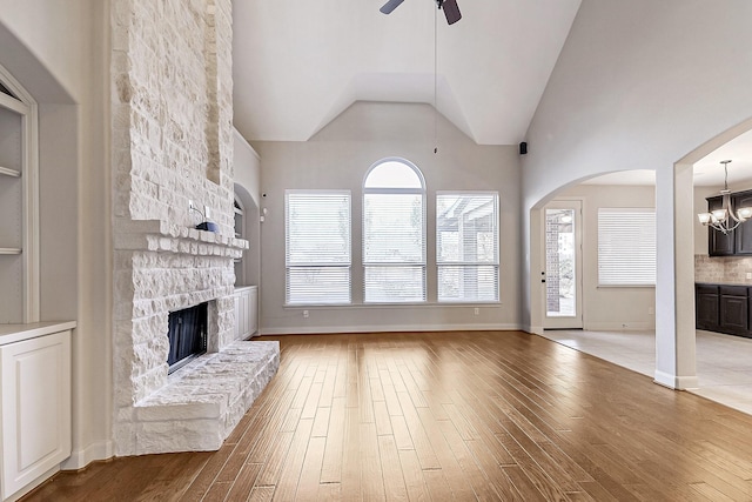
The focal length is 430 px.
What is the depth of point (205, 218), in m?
3.934
